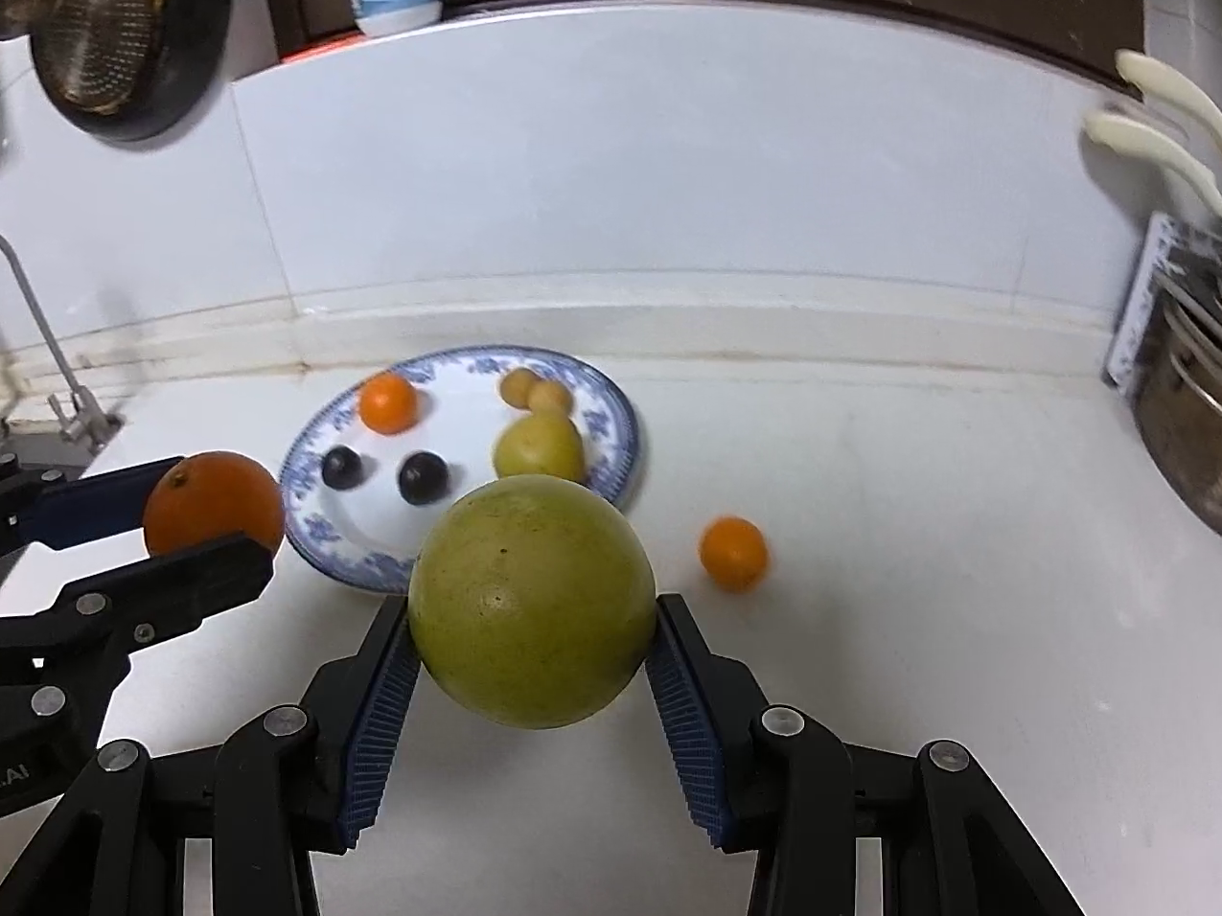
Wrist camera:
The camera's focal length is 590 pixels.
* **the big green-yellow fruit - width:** 4.5 cm
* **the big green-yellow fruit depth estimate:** 9.5 cm
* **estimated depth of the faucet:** 44.0 cm
